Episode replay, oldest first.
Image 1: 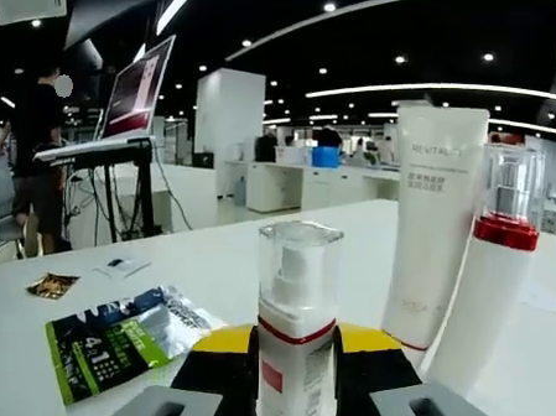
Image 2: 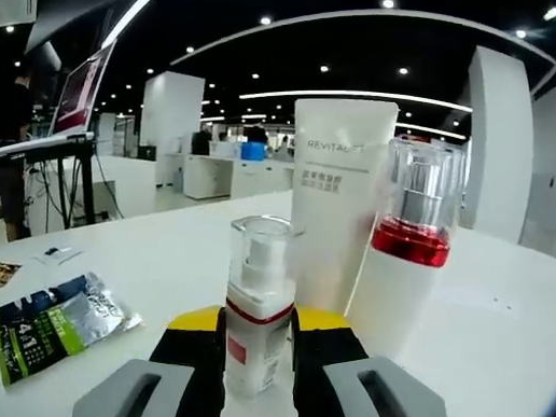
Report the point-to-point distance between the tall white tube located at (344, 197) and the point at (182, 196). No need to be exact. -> 3989 mm
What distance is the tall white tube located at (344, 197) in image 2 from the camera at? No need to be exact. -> 110 mm
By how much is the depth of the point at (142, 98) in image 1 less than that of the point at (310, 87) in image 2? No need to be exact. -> 4238 mm
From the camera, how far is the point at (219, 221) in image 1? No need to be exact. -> 3308 mm
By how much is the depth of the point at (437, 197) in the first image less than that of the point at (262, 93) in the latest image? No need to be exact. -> 4937 mm
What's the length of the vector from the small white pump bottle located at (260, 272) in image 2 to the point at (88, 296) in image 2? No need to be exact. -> 205 mm
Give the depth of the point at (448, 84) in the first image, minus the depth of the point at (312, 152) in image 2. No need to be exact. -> 3571 mm
